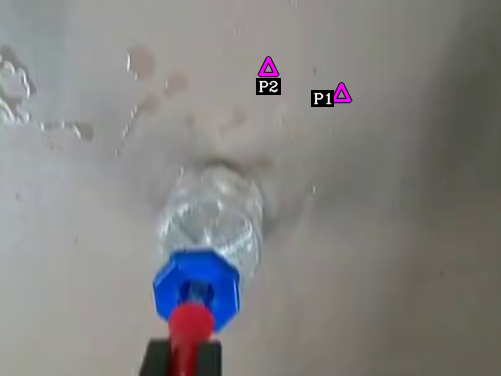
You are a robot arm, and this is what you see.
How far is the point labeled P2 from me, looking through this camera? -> Roughly 27.6 centimetres.
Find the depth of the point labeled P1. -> Roughly 28.0 centimetres.
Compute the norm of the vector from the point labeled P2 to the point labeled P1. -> Roughly 4.3 centimetres.
